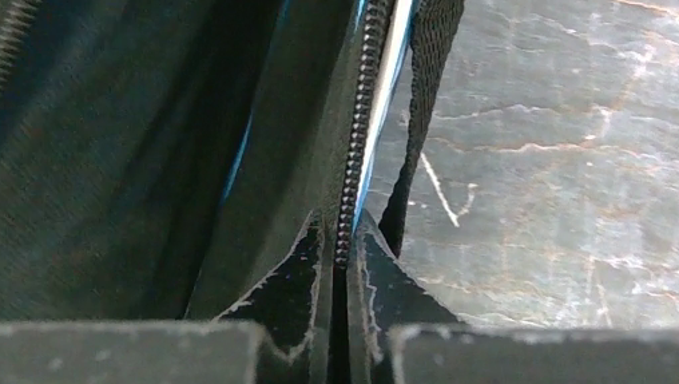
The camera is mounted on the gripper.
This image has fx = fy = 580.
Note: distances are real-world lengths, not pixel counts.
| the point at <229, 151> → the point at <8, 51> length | 4.6 in. |
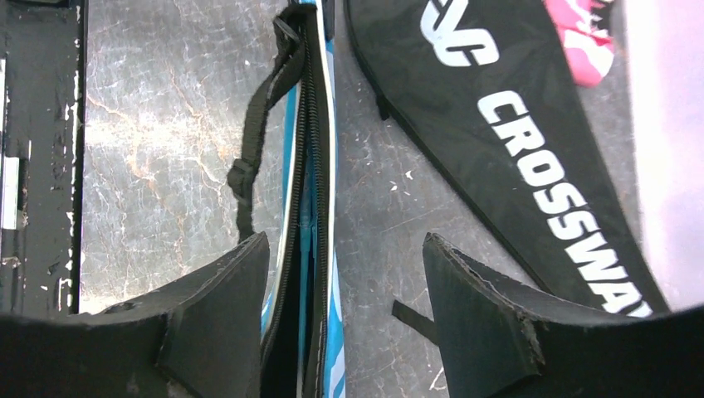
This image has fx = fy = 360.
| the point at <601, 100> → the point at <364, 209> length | 15.2 in. |
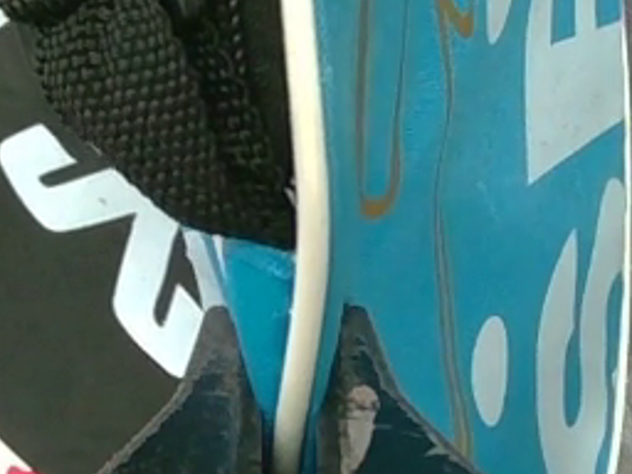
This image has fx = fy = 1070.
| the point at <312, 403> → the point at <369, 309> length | 1.5 in. |
